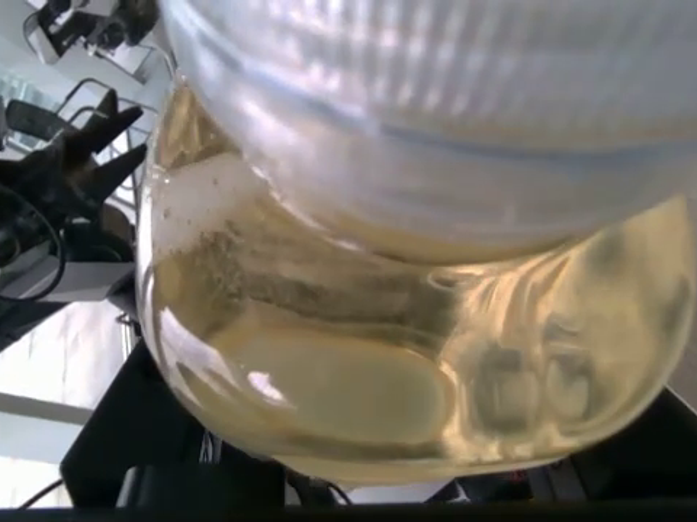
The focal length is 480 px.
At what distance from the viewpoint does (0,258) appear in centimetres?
36.8

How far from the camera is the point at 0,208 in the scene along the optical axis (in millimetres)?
354

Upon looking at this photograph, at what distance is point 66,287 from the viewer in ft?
1.301

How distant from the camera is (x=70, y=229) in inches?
15.09

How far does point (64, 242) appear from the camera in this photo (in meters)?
0.381

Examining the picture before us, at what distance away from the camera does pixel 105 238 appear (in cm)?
40.2

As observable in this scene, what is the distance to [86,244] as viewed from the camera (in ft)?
1.295

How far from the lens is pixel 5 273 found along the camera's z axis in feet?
1.241

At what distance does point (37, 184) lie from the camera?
0.359m
